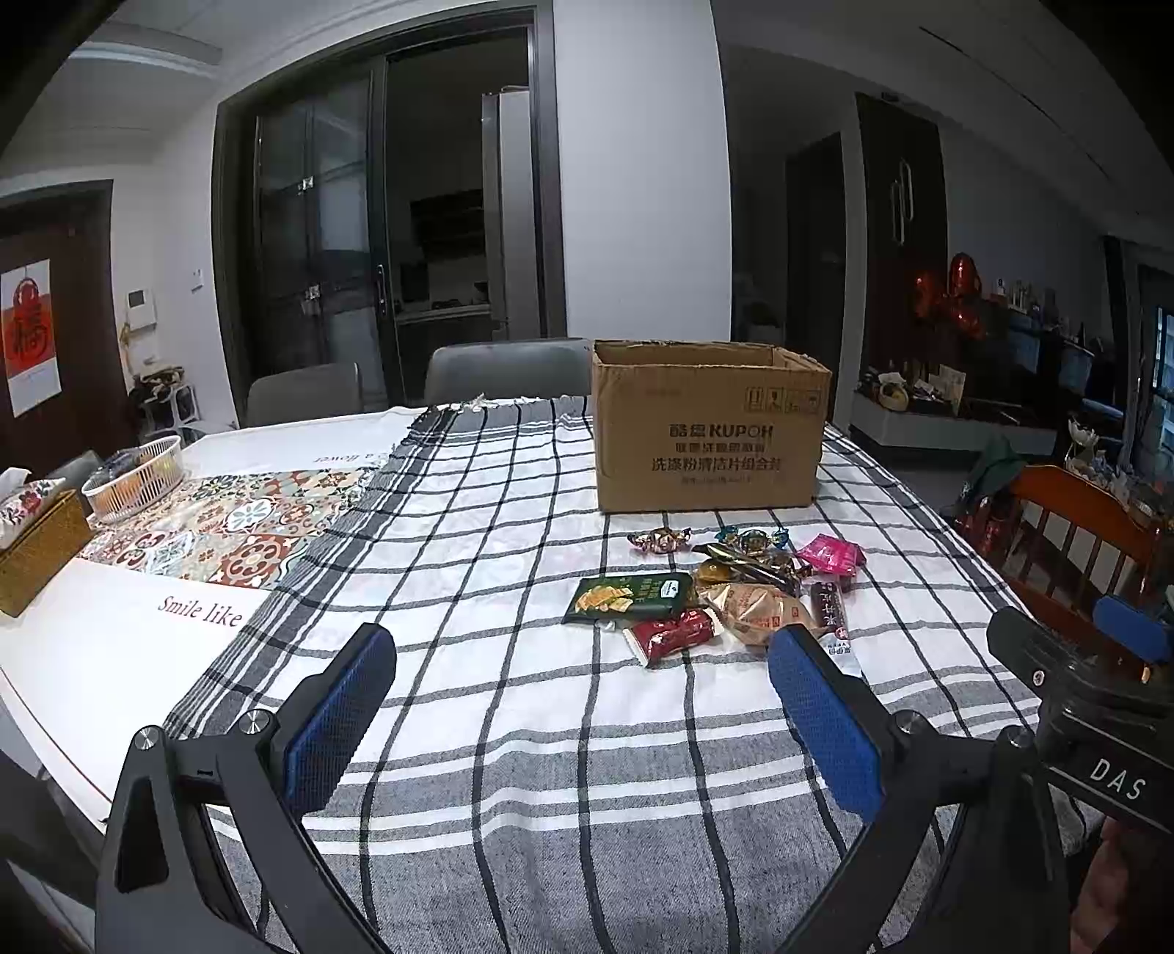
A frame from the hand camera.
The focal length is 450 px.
Question: Would a sticker reading 'bigger of the pair' be misplaced if it went on the cardboard box near column 715, row 425 rather than the green cracker packet near column 637, row 594?
A: no
B: yes
Answer: A

Question: Someone mistakenly called the bigger of these two the smaller one. Which did they call smaller, the green cracker packet near column 637, row 594 or the cardboard box near column 715, row 425?
A: the cardboard box
B: the green cracker packet
Answer: A

